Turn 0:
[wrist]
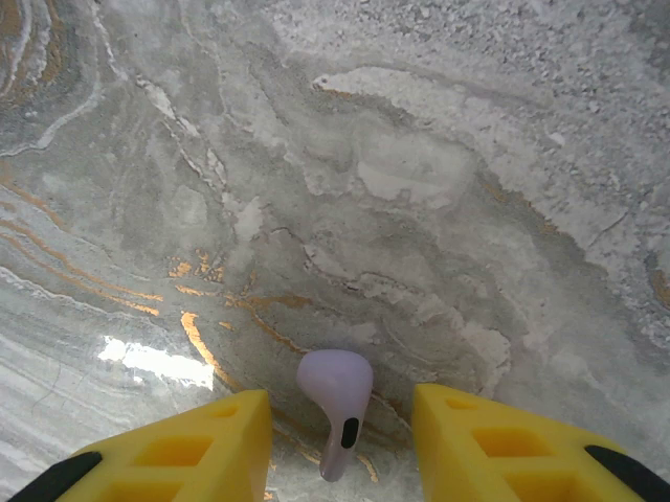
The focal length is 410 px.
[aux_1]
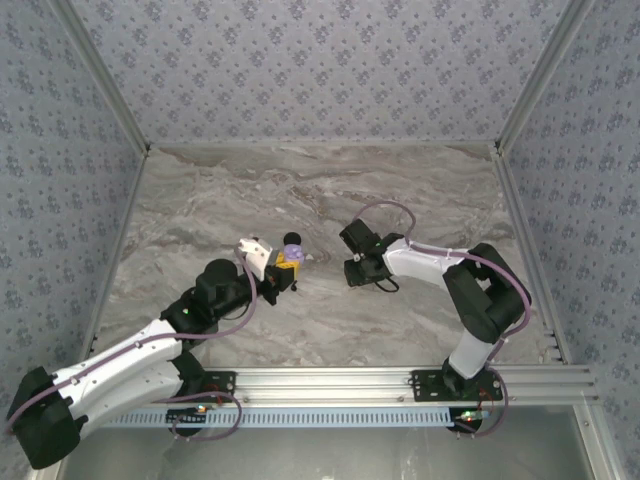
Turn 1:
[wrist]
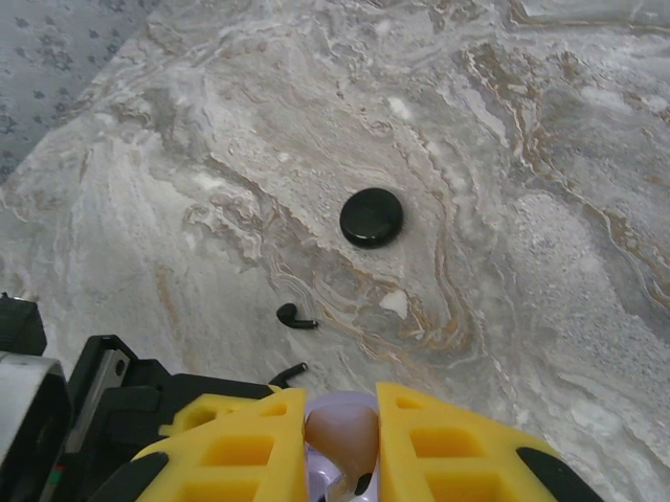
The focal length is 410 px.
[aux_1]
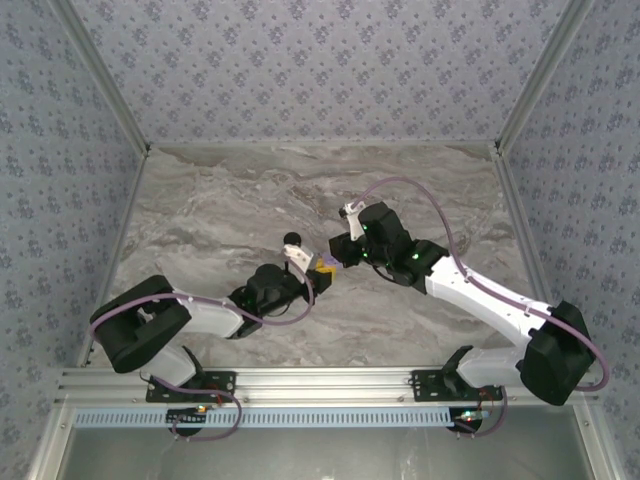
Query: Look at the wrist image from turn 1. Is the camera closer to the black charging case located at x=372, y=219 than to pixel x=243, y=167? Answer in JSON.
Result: {"estimate": true}
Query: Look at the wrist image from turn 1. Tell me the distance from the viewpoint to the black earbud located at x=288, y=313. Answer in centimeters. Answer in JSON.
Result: {"estimate_cm": 30.6}
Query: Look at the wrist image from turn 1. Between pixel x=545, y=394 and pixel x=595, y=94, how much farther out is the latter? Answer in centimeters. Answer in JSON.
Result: {"estimate_cm": 6.8}
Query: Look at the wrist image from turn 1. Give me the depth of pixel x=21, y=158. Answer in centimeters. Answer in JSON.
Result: {"estimate_cm": 56.5}
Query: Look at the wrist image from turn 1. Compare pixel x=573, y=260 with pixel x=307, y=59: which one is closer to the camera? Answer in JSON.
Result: {"estimate": "pixel x=573, y=260"}
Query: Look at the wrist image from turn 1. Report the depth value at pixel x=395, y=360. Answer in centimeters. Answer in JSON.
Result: {"estimate_cm": 27.5}
